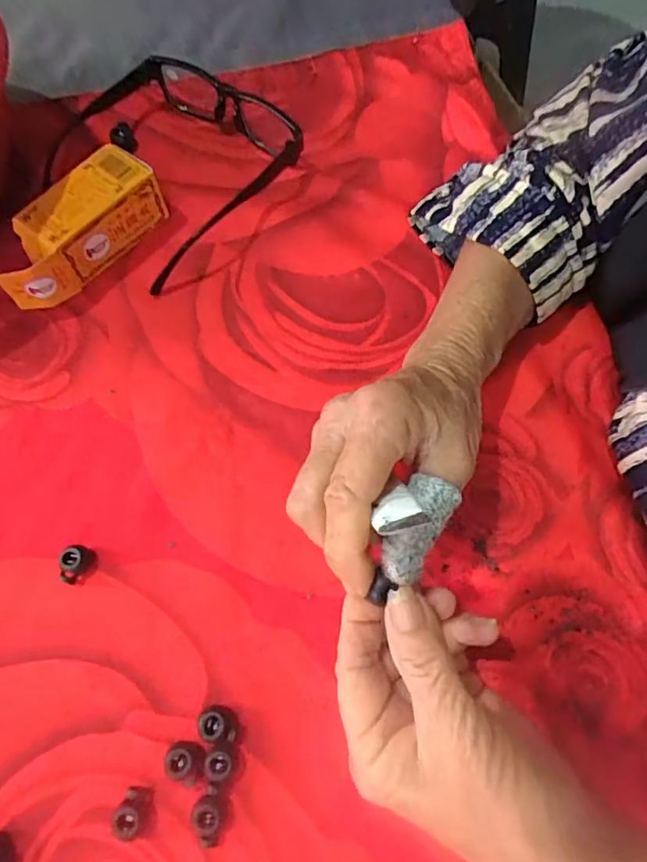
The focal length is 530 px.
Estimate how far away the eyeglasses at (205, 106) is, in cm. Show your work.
Endpoints: (150, 290), (304, 143)
Actual span ≈ 14.5 cm
Span in the image = sqrt((304 - 150)^2 + (290 - 143)^2) = 213 px
Depth = focal length * actual span / span in the image = 530 * 14.5 / 213 = 36.1 cm
